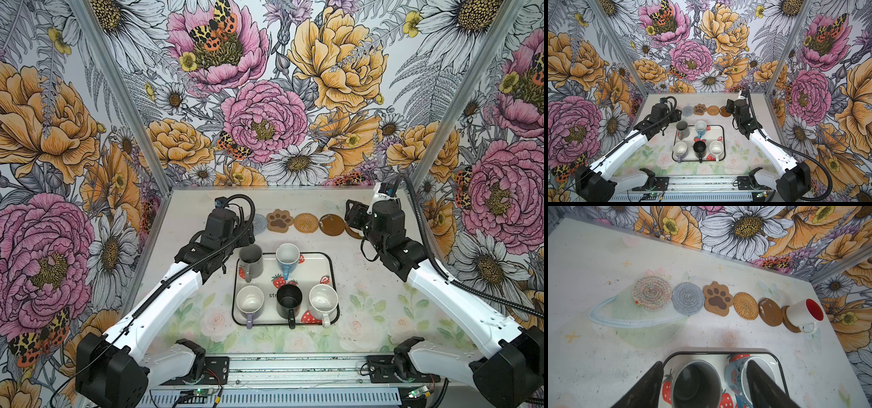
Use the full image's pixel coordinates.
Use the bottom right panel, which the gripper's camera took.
the tall grey mug at (x=697, y=386) lateral displacement relative to the gripper	18 mm left
Tool tip up/down in camera frame to the light blue mug at (x=734, y=379)	down
TCP vertical move in camera frame for the tall grey mug at (x=697, y=386)	down
end effector advance needed to reach the tray at (x=723, y=354)	160 mm
the tray at (x=723, y=354) L/R of the jaws	right
the light blue mug at (x=734, y=379) sideways distance from gripper	59 mm right
